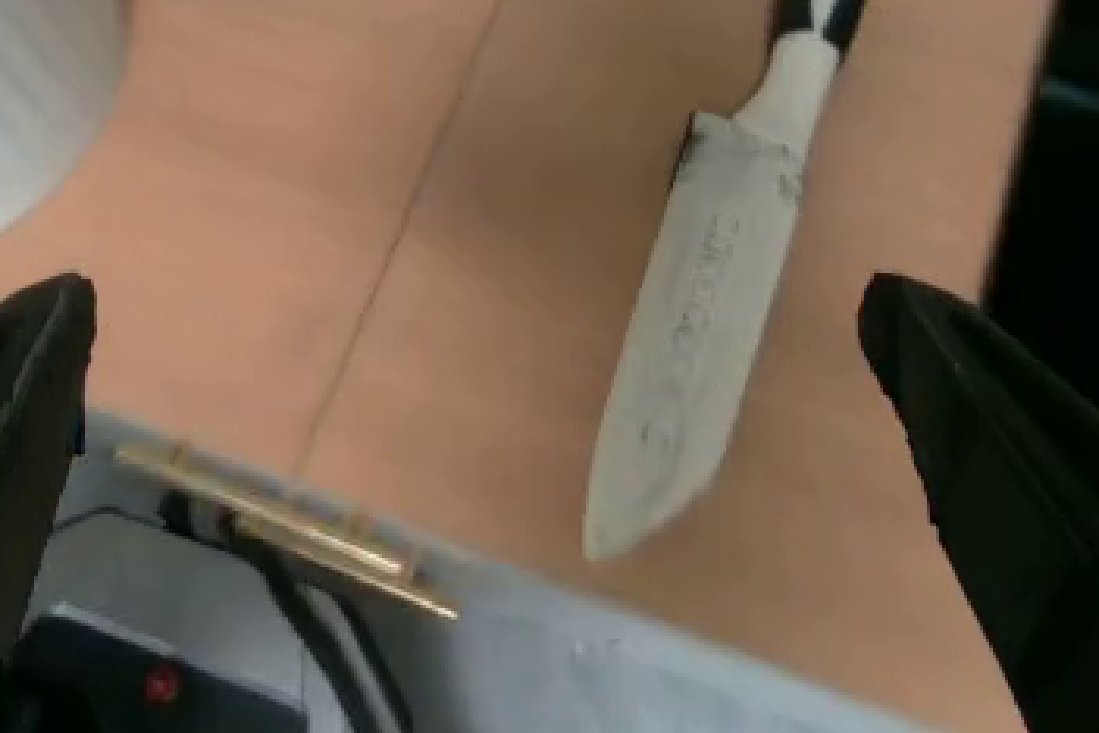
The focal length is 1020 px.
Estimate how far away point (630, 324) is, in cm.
36.0
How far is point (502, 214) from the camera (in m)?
0.379
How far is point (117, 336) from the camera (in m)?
0.373
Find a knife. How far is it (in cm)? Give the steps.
Pixel: (737, 186)
Endpoints: (672, 198), (791, 235)
Size in the image = √((791 − 672)² + (235 − 198)²) = 125 px
True size ≈ 4.3 cm
Depth = focal length × true size / size in the image = 1020 × 4.3 / 125 = 35.1 cm
